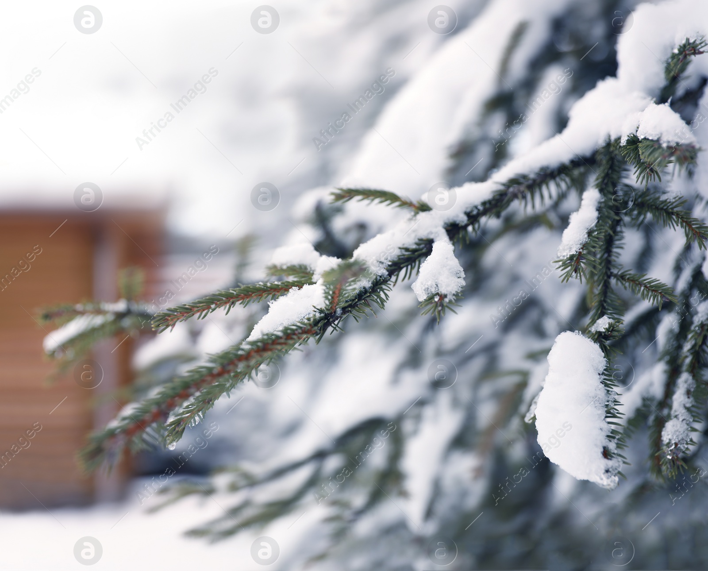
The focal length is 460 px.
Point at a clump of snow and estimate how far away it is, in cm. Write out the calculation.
Position in the image: (577, 411)
Opposite edges: (566, 331), (586, 479)
Size in the image = √((586 − 566)² + (479 − 331)²) = 149 px
True size ≈ 8.5 cm
Distance from the camera = focal length × true size ÷ size in the image = 460 × 8.5 ÷ 149 = 26.2 cm
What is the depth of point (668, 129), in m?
0.288
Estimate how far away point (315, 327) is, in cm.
27.4
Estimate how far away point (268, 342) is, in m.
0.266
